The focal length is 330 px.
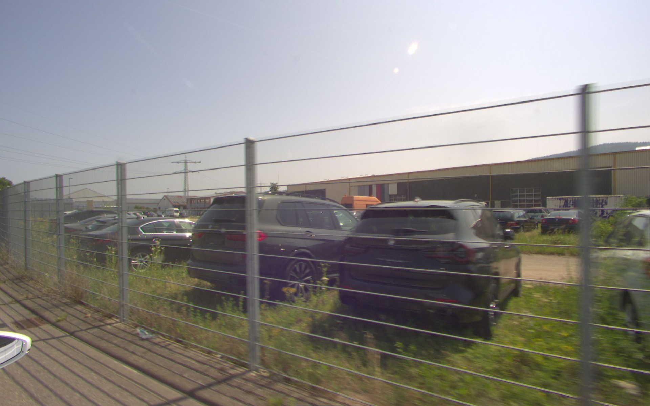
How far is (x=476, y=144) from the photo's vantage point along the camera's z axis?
2052mm

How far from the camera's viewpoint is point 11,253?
8.59 m

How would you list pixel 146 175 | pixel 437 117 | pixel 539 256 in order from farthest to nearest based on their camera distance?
pixel 539 256, pixel 146 175, pixel 437 117

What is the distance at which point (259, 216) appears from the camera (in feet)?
9.67

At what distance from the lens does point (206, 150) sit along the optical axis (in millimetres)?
3399

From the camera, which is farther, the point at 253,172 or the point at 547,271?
the point at 547,271

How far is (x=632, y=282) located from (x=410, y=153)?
3.20 m

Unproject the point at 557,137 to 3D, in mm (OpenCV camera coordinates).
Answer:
(1282, -384, 1839)

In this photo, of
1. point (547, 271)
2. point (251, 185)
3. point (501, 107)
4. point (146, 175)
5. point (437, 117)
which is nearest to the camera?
point (501, 107)

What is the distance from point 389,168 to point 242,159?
1.46m

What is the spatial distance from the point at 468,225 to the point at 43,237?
26.4ft

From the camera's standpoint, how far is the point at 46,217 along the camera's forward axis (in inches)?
256

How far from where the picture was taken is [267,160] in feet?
9.45

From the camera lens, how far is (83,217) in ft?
17.3

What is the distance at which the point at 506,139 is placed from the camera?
76.5 inches

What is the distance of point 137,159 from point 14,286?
498 centimetres

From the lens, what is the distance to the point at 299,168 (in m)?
2.68

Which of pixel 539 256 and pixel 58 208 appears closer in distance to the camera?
pixel 58 208

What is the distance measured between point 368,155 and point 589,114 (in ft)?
4.18

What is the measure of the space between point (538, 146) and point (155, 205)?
12.5 ft

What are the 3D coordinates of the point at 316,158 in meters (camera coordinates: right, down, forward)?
(-0.07, -0.39, 2.68)

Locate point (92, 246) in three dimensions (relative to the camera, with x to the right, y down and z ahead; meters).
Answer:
(-3.53, 0.54, 5.03)

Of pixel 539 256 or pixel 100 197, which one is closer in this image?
pixel 100 197
